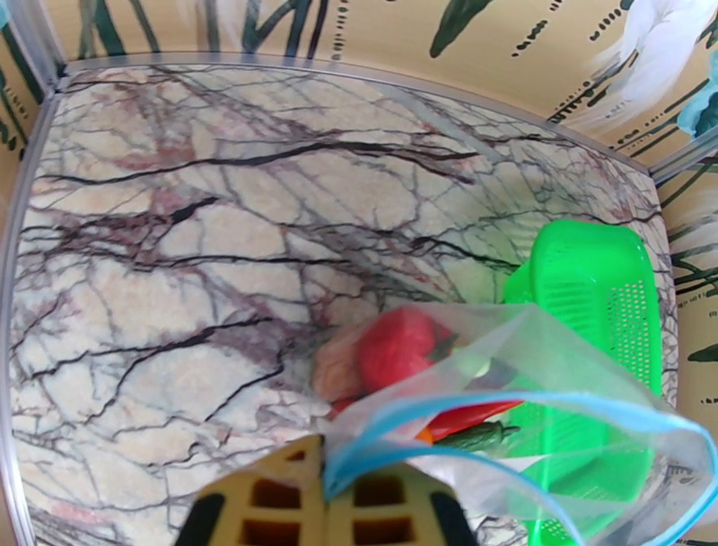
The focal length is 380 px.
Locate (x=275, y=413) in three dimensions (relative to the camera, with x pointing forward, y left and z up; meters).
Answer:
(0.318, 0.052, -0.130)

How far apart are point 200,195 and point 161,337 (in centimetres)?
14.1

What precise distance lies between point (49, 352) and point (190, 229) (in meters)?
0.196

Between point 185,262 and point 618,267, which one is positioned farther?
point 618,267

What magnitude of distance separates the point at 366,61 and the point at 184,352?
15.90 inches

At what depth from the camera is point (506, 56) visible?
400mm

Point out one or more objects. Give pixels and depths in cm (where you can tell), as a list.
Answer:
- blue zipper (430, 408)
- red chili (471, 415)
- tan potato (337, 369): 33.2 cm
- green pepper (480, 437): 30.4 cm
- red tomato (398, 347)

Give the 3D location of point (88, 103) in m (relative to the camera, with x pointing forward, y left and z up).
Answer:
(0.347, 0.300, 0.201)

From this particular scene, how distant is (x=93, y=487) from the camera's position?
0.843ft

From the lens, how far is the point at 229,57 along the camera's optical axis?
1.310 feet

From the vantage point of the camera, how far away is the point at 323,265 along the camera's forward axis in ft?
1.176

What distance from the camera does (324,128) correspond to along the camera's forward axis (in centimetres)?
39.4

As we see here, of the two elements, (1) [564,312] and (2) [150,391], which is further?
(1) [564,312]

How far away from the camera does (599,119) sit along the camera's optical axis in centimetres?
49.4

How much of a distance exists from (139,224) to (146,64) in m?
0.225

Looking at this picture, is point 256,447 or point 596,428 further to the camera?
point 596,428

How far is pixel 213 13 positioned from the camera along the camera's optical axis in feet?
1.100

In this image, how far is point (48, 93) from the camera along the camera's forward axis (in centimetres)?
32.9
